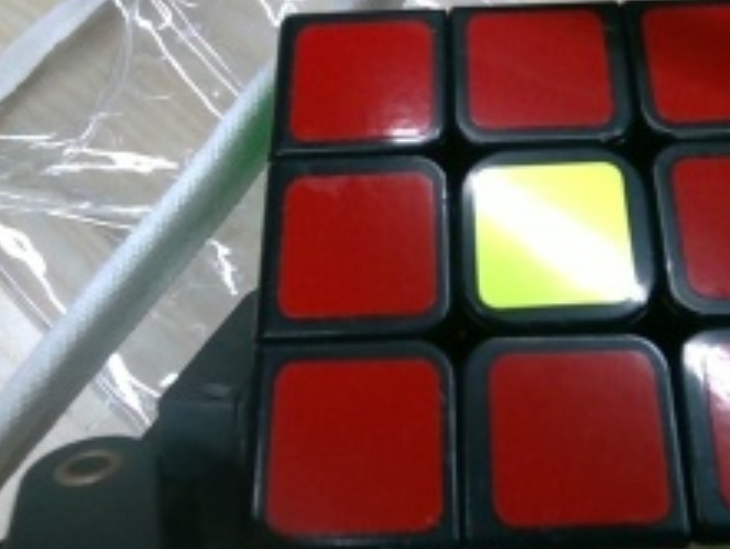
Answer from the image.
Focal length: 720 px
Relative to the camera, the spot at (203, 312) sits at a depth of twenty-five centimetres.
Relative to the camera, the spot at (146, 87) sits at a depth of twenty-six centimetres.
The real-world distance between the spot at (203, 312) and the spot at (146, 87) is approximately eight centimetres.
